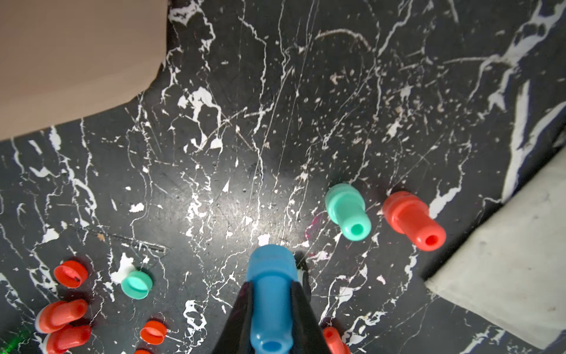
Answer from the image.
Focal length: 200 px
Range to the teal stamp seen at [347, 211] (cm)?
12.5 centimetres
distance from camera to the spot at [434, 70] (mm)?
122 millimetres
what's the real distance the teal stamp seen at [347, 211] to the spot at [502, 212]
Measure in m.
0.125 metres
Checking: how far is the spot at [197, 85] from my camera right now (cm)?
13.3 centimetres
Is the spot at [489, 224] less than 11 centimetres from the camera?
No
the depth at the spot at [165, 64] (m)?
0.129 metres
